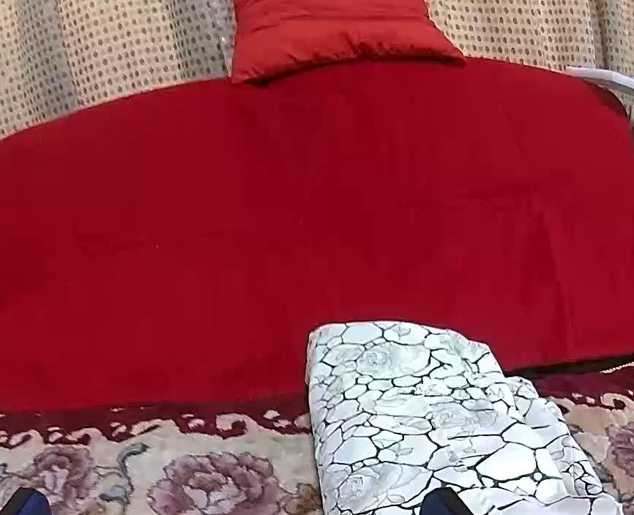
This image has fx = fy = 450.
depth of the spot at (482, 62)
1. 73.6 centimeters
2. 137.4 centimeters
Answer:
1. 73.6 centimeters
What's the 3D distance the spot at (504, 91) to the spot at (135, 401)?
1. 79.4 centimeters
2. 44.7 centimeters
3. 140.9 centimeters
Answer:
1. 79.4 centimeters
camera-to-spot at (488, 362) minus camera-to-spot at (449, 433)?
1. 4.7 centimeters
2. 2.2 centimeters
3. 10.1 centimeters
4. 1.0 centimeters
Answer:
3. 10.1 centimeters
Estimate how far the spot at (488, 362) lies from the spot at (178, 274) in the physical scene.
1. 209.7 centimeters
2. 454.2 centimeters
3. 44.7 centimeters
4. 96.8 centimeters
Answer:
3. 44.7 centimeters
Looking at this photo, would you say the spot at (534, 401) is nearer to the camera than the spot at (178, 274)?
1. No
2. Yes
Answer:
2. Yes
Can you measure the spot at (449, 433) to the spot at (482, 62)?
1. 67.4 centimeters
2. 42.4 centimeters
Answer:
1. 67.4 centimeters
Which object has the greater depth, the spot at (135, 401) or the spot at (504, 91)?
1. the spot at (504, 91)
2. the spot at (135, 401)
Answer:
1. the spot at (504, 91)
